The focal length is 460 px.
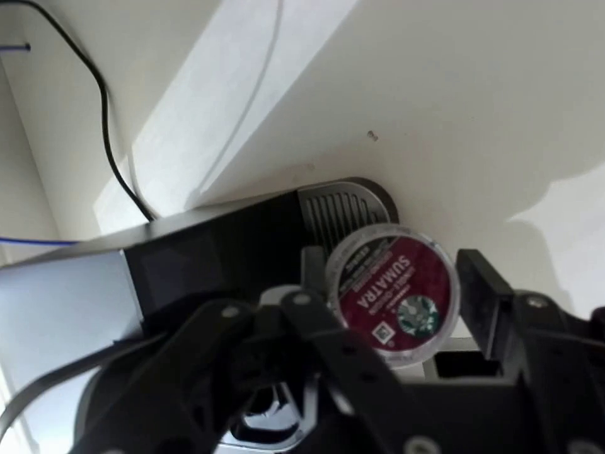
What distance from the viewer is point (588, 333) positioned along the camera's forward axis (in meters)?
0.119

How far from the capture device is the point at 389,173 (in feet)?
1.918

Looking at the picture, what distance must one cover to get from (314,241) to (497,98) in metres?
0.285

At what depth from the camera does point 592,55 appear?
461 mm

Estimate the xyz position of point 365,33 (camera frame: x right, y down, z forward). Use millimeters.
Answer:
(76, -233, 558)

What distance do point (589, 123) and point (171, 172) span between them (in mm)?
578

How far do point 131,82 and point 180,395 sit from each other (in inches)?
29.55

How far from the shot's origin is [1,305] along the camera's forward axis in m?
0.489

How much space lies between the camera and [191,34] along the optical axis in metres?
0.670

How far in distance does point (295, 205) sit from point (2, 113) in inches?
25.28

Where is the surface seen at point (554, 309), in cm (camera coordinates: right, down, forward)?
(6.7, 2.2, 12.2)

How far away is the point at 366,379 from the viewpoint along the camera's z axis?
0.087 metres

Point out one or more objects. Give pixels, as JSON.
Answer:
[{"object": "coffee pod", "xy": [396, 296]}]

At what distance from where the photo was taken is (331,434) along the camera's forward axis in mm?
83

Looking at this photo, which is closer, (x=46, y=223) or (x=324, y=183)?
(x=324, y=183)

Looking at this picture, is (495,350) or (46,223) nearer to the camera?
(495,350)

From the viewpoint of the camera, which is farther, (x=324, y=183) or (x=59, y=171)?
(x=59, y=171)

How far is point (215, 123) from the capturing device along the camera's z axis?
689 mm
